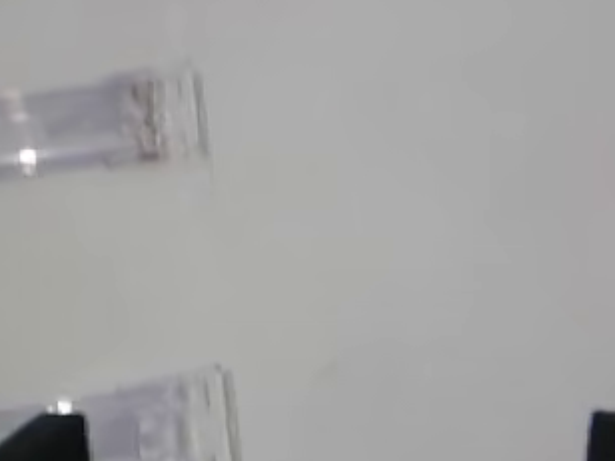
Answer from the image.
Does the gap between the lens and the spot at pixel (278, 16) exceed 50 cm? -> no
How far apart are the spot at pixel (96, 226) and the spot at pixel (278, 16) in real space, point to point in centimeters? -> roughly 11.4 cm
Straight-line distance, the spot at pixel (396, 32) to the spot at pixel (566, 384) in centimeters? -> roughly 15.7 cm
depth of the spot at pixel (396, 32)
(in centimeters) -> roughly 39.3 cm
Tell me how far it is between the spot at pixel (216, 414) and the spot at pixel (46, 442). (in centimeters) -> roughly 22.2 cm
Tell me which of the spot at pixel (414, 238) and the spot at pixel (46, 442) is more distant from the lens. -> the spot at pixel (414, 238)
